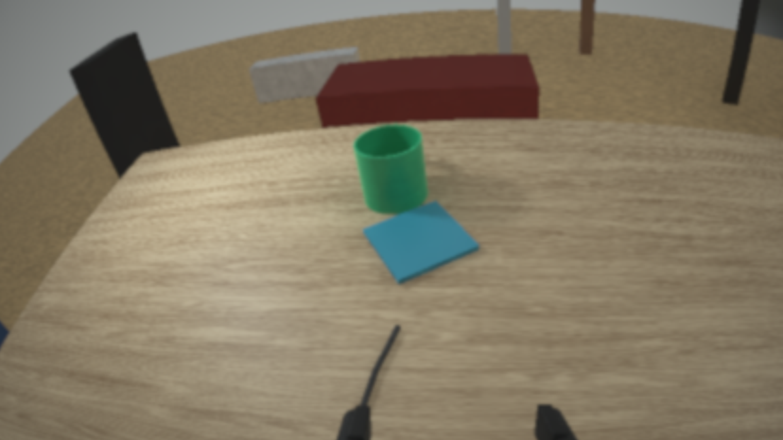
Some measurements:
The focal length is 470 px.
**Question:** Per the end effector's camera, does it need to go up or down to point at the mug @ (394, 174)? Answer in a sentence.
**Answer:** To be aimed dead at the mug @ (394, 174), I should move in my camera view up.

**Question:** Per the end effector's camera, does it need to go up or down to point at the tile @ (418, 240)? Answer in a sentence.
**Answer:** To be aimed dead at the tile @ (418, 240), I should move in my camera view up.

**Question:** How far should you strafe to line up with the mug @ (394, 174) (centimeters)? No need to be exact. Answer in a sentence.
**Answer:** The lateral offset of the mug @ (394, 174) from the gripper fingertips is 4 centimeters left.

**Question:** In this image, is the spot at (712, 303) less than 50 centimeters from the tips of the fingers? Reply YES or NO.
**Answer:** YES

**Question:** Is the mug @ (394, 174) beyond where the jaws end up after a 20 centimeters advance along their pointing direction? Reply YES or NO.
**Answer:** YES

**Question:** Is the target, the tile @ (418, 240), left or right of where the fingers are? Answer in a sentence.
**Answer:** To grasp the tile @ (418, 240), the jaws have to slide left.

